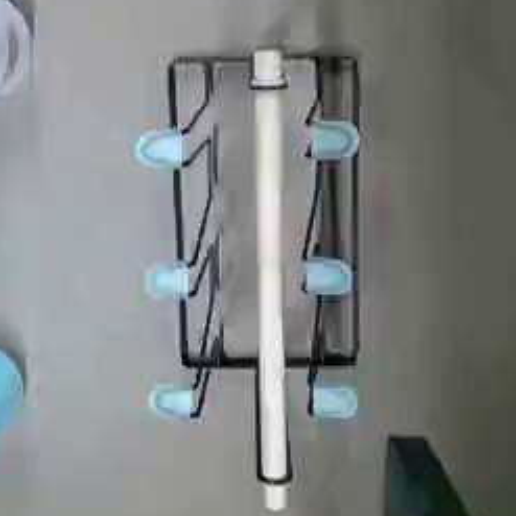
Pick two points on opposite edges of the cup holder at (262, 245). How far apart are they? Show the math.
Actual span: about 11.5 cm
Edges: (143, 278), (356, 278)
Span in pixels = 356 - 143 = 213 px
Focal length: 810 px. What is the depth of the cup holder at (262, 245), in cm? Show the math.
Distance = focal length * actual span / span in pixels = 810 * 11.5 / 213 = 43.7 cm
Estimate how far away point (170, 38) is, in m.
0.576
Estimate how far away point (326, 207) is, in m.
0.587
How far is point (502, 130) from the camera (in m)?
0.573
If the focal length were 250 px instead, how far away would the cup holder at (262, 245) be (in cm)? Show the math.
Distance = focal length * actual span / span in pixels = 250 * 11.5 / 213 = 13.5 cm
